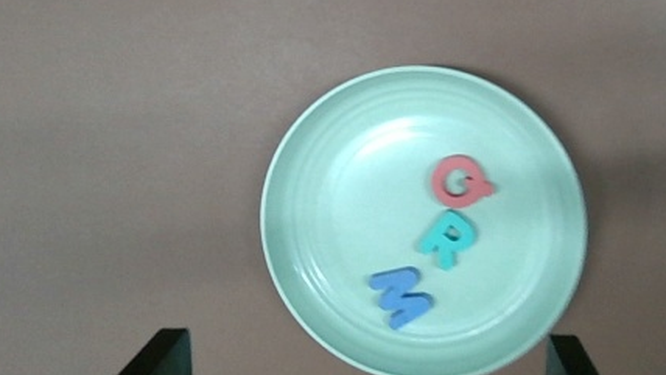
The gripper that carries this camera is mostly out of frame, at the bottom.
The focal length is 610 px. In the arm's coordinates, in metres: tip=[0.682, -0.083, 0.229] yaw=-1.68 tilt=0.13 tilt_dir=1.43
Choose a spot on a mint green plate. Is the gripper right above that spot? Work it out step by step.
Mint green plate: pixel (349, 203)
Going straight down, the gripper lands at: (437, 203)
Gap right in the image: about -0.058 m
Gap up in the image: about 0.000 m
Image right, in the arm's axes = (cos(yaw), sin(yaw)) = (cos(-1.68), sin(-1.68)) = (-0.109, -0.994)
Image up, in the arm's axes = (-sin(yaw), cos(yaw)) = (0.994, -0.109)
Move = gap right * image right + gap up * image up = -0.058 * (-0.109, -0.994) + 0.000 * (0.994, -0.109) = (0.006, 0.058) m
Target = tip + move = (0.682, -0.083) + (0.006, 0.058) = (0.688, -0.025) m
Length of the move = sqrt(0.006^2 + 0.058^2) = 0.058 m
Lined up (within 0.02 m)? 0.058 >= 0.02, so no
